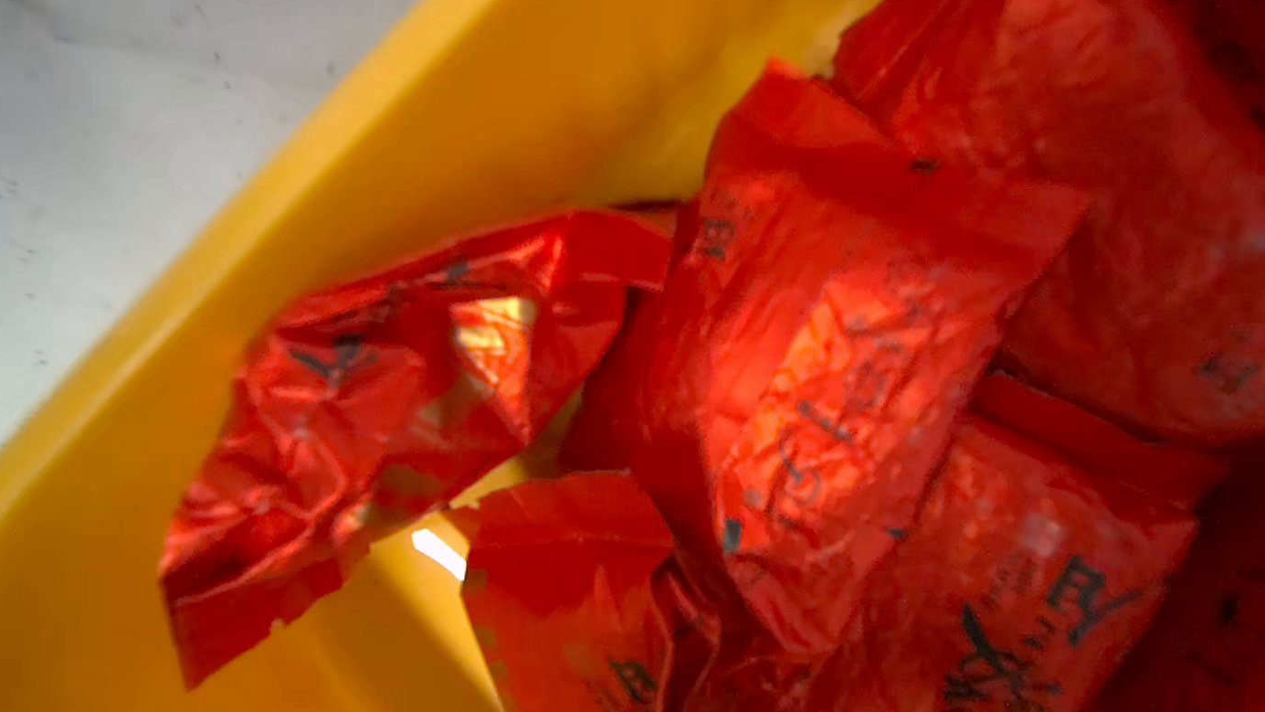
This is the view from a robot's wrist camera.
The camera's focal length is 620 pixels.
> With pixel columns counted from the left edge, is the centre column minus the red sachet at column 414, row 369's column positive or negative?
Positive
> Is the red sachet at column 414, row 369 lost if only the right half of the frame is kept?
Yes
